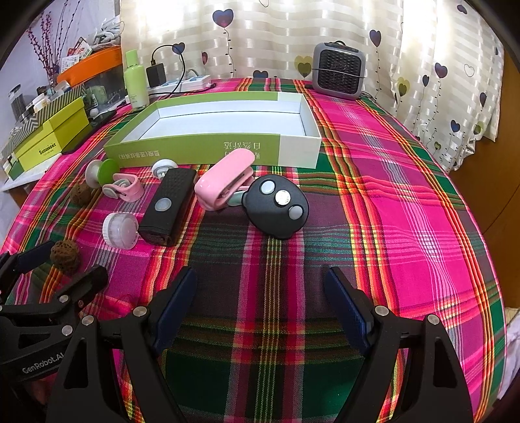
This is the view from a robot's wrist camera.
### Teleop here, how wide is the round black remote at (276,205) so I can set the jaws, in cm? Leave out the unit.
4.7

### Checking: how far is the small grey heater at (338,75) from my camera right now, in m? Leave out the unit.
0.331

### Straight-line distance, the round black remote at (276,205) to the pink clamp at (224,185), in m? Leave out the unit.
0.038

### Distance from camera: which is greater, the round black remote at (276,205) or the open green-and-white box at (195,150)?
open green-and-white box

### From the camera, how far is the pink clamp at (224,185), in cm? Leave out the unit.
12.4

